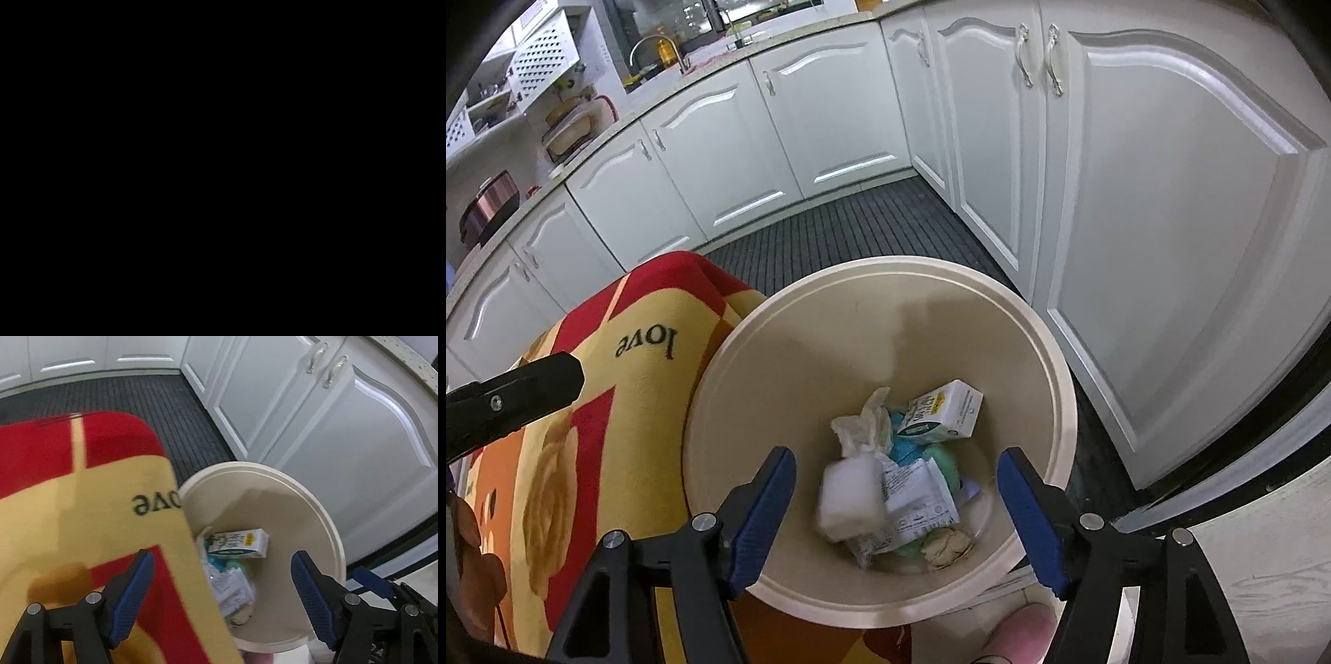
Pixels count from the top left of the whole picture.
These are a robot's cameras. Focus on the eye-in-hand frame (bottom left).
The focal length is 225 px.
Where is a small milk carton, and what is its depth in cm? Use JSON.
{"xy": [240, 543], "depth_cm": 42.3}
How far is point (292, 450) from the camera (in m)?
0.661
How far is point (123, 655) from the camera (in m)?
0.107
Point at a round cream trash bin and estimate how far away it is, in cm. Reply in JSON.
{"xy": [244, 467], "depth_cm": 33.3}
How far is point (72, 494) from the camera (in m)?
0.151
